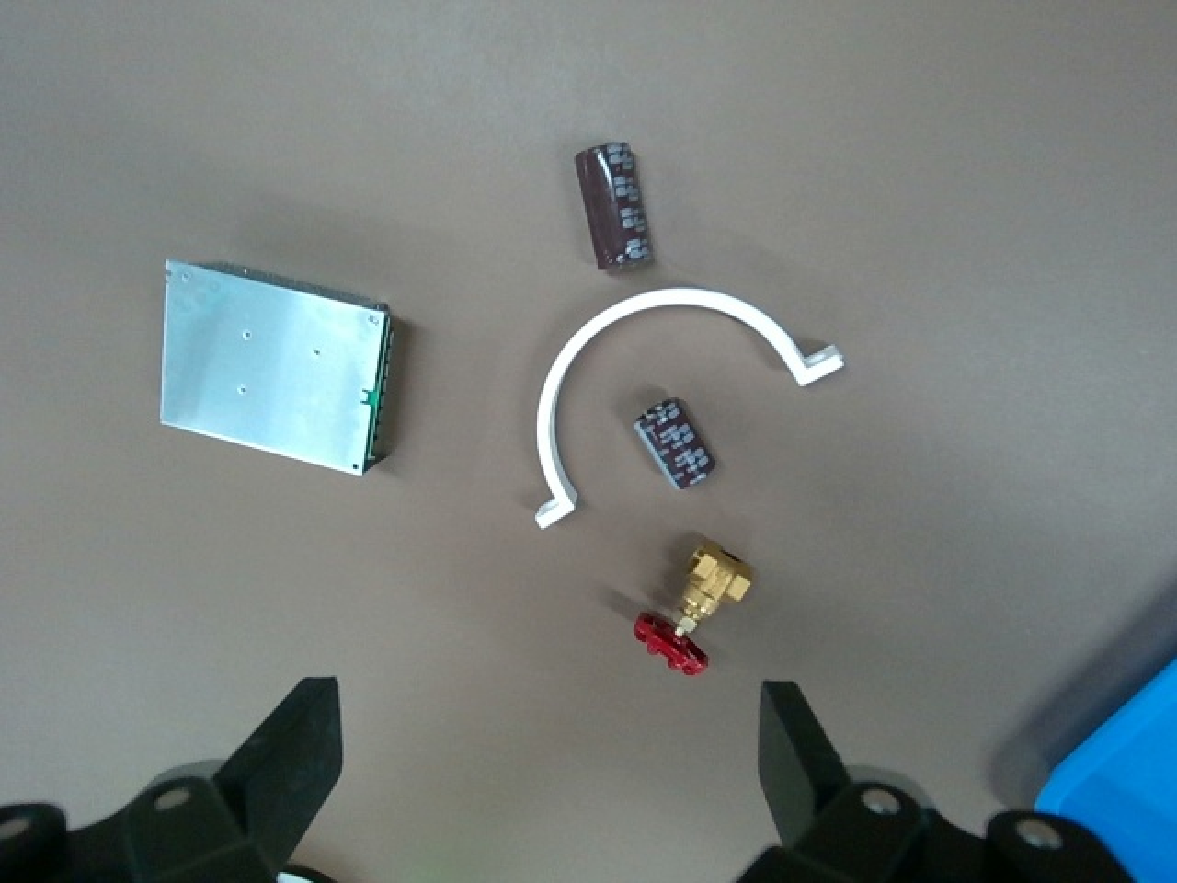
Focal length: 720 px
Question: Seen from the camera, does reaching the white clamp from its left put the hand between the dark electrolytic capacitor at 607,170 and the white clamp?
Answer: yes

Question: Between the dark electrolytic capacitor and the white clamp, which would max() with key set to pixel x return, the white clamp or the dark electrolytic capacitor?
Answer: the white clamp

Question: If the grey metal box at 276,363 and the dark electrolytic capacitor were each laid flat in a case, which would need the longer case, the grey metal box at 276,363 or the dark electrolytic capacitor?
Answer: the grey metal box

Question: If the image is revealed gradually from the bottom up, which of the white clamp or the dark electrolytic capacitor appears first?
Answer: the white clamp

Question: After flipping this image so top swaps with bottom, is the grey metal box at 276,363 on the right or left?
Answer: left

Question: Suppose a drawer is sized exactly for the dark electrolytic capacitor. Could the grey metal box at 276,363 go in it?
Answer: no

